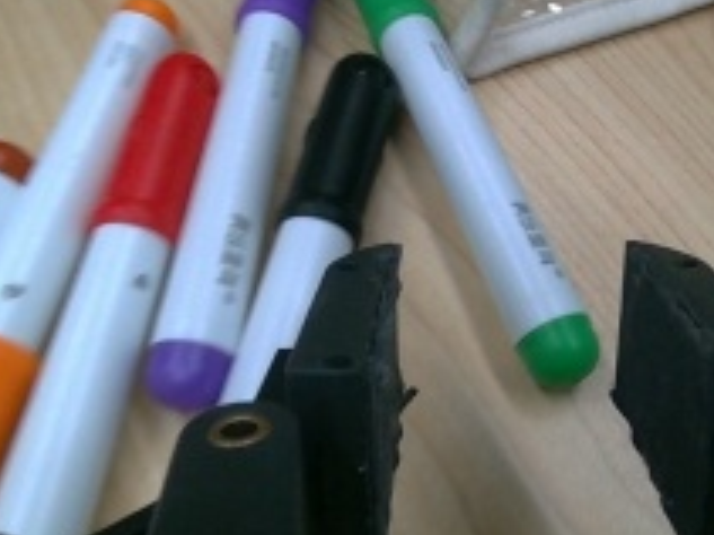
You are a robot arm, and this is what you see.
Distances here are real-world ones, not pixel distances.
dist the spot at pixel <211, 380> to the spot at pixel <502, 120>: 89 mm
dist the spot at pixel <698, 499> to the spot at pixel <634, 191>: 98 mm
dist the spot at pixel <340, 8> to the spot at pixel <150, 204>: 79 mm
the spot at pixel <150, 204> depth (from camera): 145 mm
the spot at pixel <698, 499> camera depth: 73 mm
depth at the spot at pixel <289, 32>: 171 mm
camera-nearest of the spot at pixel <502, 120> and the spot at pixel <211, 380>: the spot at pixel <211, 380>
